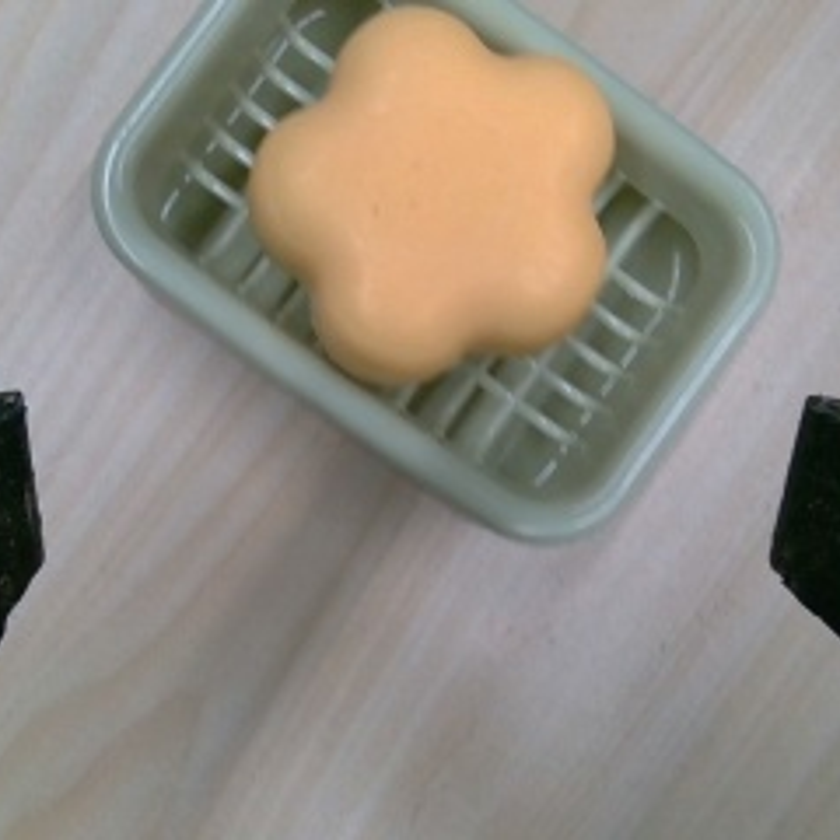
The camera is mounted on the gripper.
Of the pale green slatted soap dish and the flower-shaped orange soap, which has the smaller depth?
Going with the flower-shaped orange soap.
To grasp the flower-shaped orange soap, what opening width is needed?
I'd estimate 5.7 centimetres.
